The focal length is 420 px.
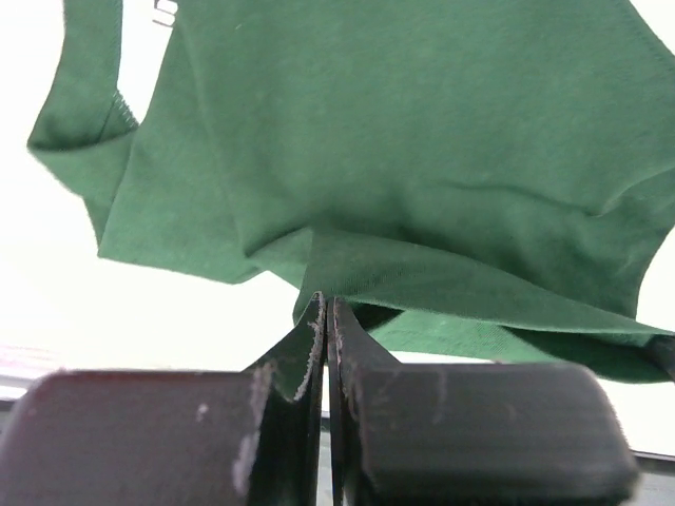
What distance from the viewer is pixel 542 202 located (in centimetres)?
19.0

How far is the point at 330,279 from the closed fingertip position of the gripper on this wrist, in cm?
1.9

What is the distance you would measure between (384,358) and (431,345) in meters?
0.134

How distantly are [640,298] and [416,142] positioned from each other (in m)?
0.146

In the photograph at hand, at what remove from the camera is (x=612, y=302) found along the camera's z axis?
20.5 centimetres

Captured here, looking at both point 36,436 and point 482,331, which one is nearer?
point 36,436

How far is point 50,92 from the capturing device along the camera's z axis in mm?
174

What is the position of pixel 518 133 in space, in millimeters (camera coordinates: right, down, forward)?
(76, -52, 175)

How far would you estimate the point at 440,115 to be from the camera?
0.173 m

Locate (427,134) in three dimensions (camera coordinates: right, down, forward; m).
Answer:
(0.038, -0.052, 0.177)

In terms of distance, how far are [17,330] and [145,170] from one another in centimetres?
15.0

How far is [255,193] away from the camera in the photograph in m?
0.189

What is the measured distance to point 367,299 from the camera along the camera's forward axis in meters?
0.163

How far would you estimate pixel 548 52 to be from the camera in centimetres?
15.9

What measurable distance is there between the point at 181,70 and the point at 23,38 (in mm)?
67

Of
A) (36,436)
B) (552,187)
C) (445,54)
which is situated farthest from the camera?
(552,187)

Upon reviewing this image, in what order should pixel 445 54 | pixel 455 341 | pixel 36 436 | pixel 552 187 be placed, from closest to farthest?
pixel 36 436 → pixel 445 54 → pixel 552 187 → pixel 455 341

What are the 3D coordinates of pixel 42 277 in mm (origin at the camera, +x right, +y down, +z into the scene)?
(-165, 12, 228)

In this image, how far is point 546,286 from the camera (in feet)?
0.671

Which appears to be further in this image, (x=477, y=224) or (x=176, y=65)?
(x=477, y=224)

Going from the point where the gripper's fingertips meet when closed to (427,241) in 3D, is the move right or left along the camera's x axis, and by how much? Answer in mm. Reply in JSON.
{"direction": "right", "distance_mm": 46}

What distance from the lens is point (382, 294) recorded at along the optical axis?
167mm

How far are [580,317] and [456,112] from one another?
0.102 m

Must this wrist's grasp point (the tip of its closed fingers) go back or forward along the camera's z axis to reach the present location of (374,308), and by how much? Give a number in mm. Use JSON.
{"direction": "forward", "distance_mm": 30}

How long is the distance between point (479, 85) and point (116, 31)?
0.148m

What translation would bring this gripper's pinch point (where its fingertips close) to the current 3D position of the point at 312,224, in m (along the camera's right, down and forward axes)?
(-0.009, -0.033, 0.047)

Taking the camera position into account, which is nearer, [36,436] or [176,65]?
[36,436]
